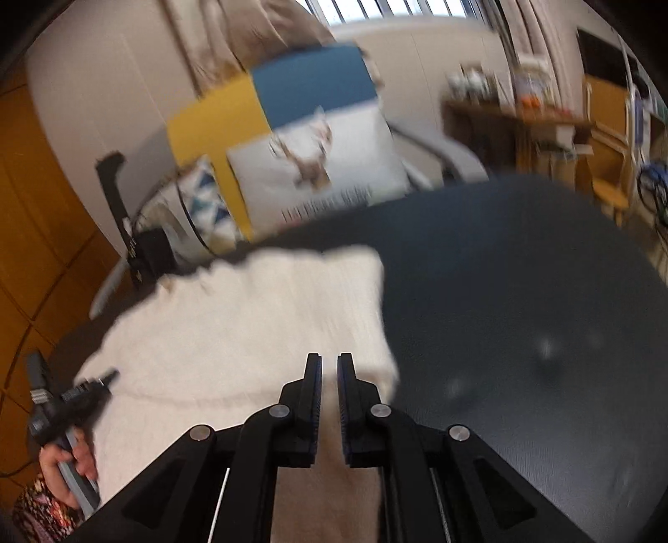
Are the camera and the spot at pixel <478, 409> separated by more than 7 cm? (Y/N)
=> Y.
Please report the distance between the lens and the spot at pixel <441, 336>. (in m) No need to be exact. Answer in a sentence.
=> The camera sees the spot at pixel <441, 336> at a depth of 0.18 m.
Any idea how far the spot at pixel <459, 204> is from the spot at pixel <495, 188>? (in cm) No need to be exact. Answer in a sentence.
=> The segment joining the spot at pixel <459, 204> and the spot at pixel <495, 188> has a length of 8 cm.
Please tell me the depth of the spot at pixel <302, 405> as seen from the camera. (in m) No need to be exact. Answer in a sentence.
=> The spot at pixel <302, 405> has a depth from the camera of 0.08 m.
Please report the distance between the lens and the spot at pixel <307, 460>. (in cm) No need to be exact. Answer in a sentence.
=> The z-distance from the camera to the spot at pixel <307, 460> is 7 cm.
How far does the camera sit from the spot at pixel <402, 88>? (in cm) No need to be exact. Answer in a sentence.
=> The distance between the lens and the spot at pixel <402, 88> is 82 cm.
